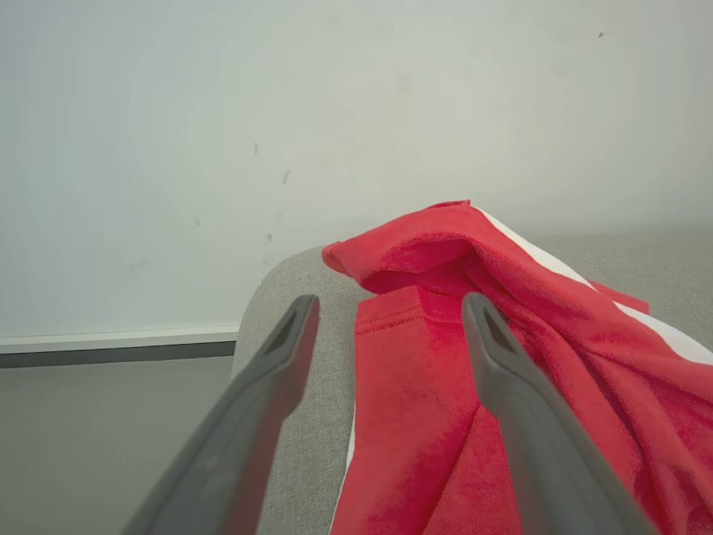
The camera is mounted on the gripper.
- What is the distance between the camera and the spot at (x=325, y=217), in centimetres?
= 52
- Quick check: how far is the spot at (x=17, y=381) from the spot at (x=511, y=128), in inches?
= 33
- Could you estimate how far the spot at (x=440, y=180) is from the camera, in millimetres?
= 487
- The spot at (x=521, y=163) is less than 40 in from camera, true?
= Yes.
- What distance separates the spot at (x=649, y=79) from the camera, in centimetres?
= 40
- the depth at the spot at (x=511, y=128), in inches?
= 18
